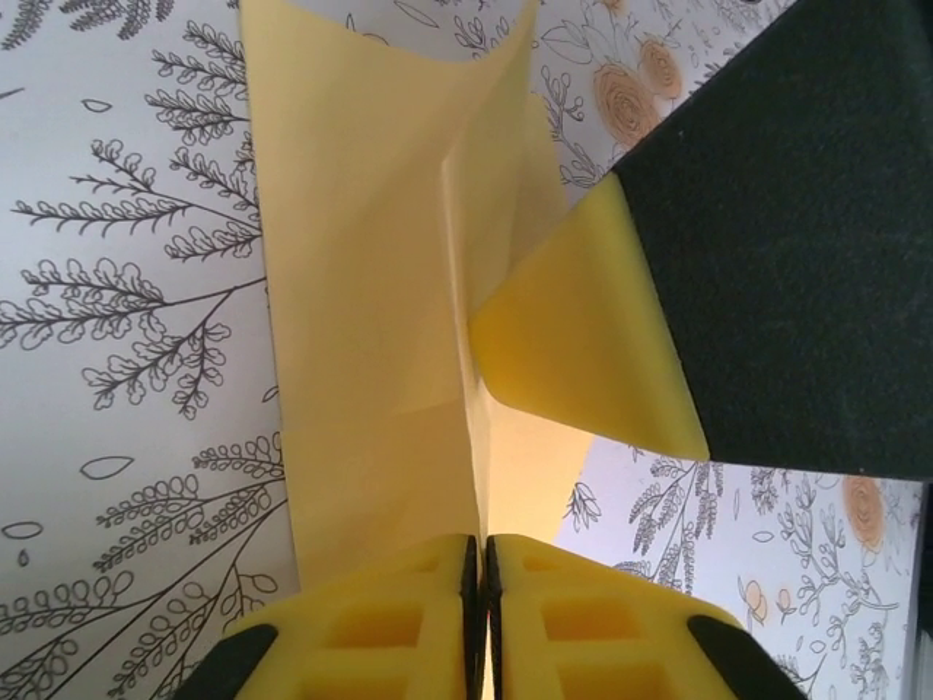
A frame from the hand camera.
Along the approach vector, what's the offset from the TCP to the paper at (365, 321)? About 44 mm.
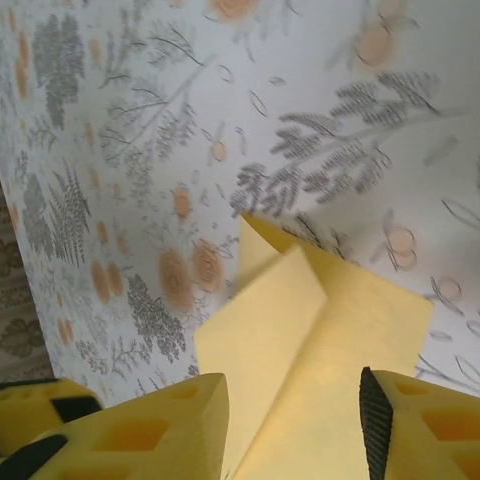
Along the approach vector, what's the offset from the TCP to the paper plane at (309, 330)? About 55 mm.
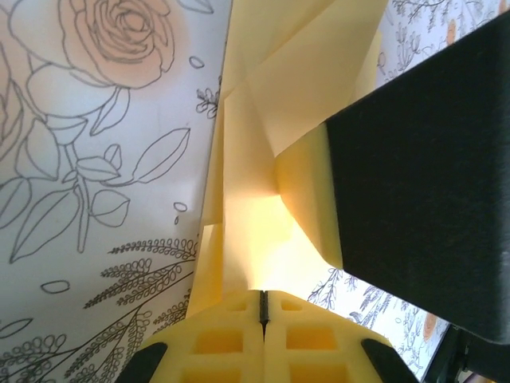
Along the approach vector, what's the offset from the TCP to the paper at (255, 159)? About 31 mm.
